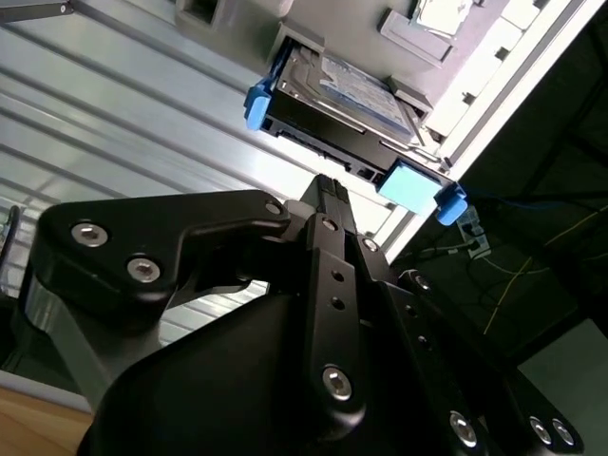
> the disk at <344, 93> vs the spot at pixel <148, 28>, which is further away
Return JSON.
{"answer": "spot at pixel <148, 28>"}
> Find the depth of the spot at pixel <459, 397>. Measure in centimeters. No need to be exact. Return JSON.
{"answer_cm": 7}
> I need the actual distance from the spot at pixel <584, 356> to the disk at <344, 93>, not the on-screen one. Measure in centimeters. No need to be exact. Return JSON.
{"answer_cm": 171}
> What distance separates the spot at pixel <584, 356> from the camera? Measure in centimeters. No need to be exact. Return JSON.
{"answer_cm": 143}
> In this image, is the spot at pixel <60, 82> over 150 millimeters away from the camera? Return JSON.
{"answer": true}
